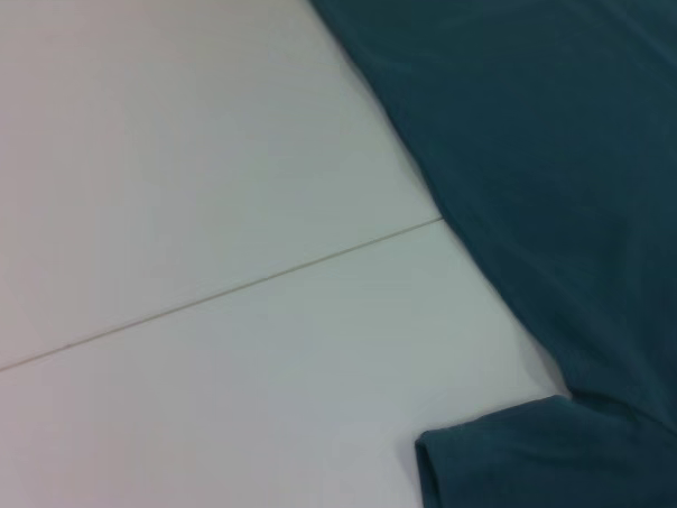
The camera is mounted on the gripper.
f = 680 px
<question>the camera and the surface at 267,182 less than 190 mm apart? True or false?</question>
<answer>false</answer>
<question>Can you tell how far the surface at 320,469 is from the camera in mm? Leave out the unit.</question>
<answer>274</answer>
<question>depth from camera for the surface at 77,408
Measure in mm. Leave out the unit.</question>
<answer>303</answer>
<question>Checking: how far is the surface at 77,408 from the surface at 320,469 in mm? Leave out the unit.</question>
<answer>113</answer>
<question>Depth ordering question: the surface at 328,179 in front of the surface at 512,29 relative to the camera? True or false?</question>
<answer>true</answer>
